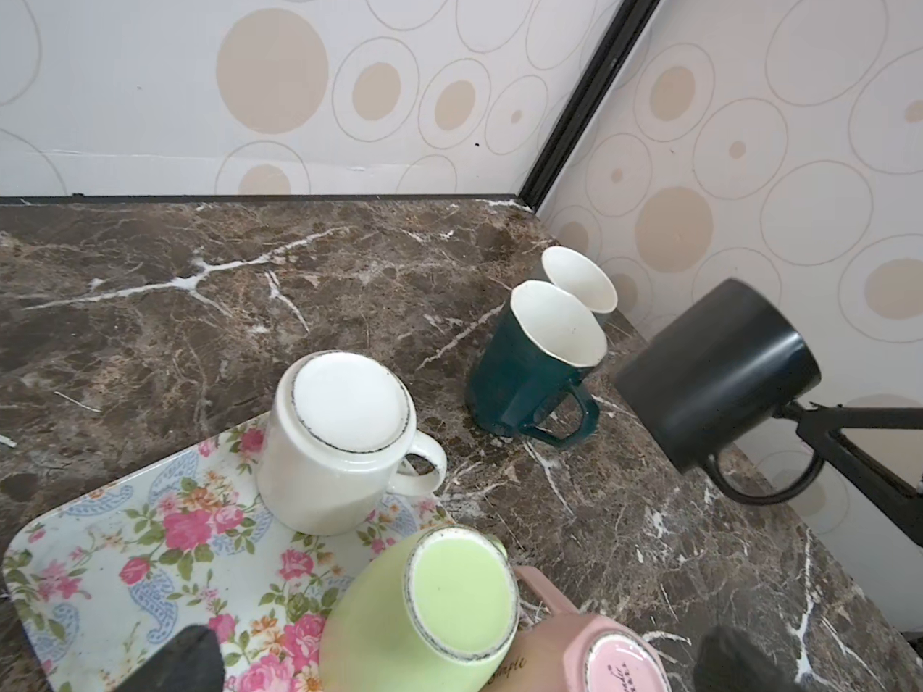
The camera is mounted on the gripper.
To get to the floral tray at x=167, y=551, does the black mug at x=722, y=372 need to travel up or down in the frame? -> down
to avoid bumping into the black mug at x=722, y=372, should the gripper go left or right? -> left
Along the gripper's pointing axis, does a displacement of 19 cm bring the fingertips beyond the plane level with the light green mug at x=423, y=620? Yes or no? -> yes
Horizontally, does moving the gripper right lead away from the floral tray at x=167, y=551? Yes or no? -> yes
If the light green mug at x=423, y=620 had to go to where the black mug at x=722, y=372 is, what would the move be in the camera's left/right, up/down and forward/back directions? -> right 15.8 cm, then up 9.7 cm, then forward 6.1 cm
